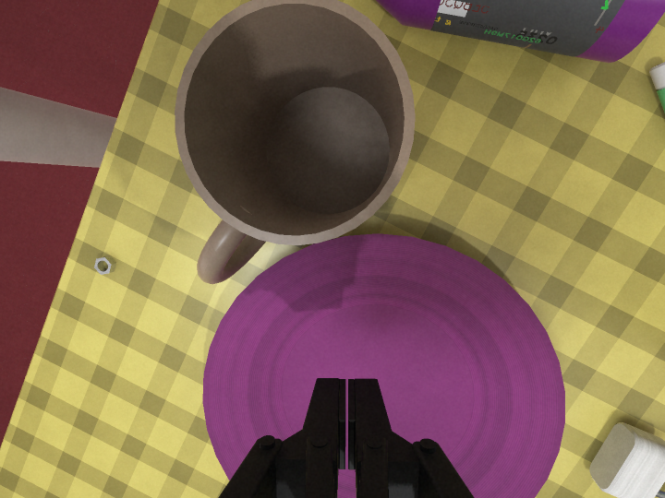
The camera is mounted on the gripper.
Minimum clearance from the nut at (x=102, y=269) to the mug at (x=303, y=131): 89 mm
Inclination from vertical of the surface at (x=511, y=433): 68°
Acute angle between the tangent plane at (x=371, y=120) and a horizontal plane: 0°
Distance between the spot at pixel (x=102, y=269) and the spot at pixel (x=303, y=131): 144 mm
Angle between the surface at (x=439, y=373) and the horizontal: 0°
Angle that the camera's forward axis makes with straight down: 11°
